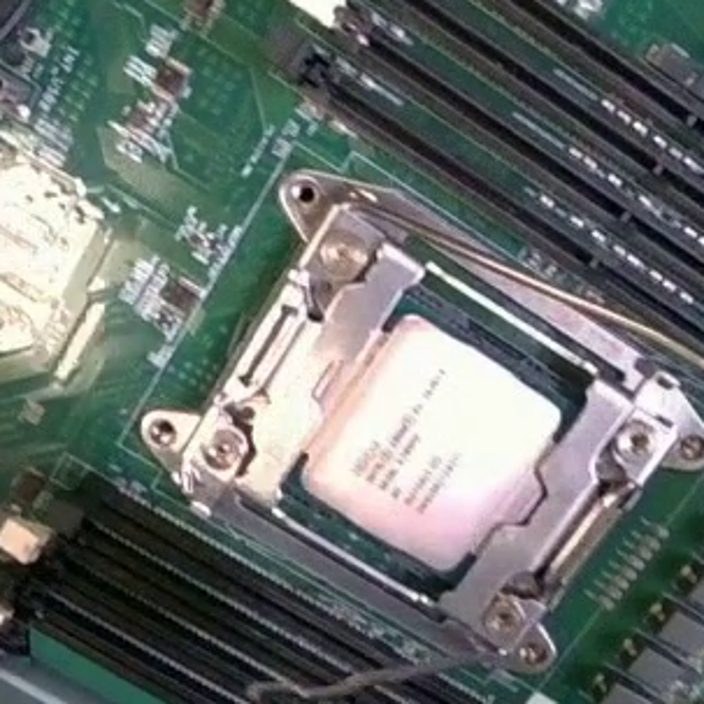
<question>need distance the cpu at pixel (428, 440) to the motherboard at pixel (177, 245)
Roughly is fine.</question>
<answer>Straight line: 0.06 metres.</answer>
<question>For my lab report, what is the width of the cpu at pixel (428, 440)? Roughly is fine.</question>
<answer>Something like 0.04 metres.</answer>
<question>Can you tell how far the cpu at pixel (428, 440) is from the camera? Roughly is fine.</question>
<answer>I'd estimate 0.18 metres.</answer>
